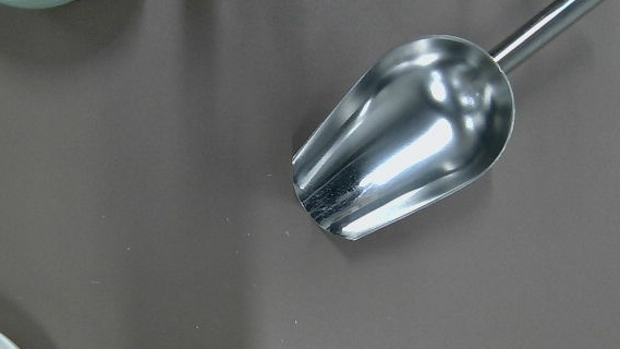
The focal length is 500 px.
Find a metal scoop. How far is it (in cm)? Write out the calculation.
Position in the image: (422, 125)
Endpoints: (436, 36), (497, 157)
Span in pixels = sqrt((497 - 436)^2 + (157 - 36)^2) = 136 px
Actual span: about 8.4 cm
Depth = focal length * actual span / span in pixels = 500 * 8.4 / 136 = 30.9 cm
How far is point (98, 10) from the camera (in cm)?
37.0
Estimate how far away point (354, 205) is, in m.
0.339
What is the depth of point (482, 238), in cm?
34.7
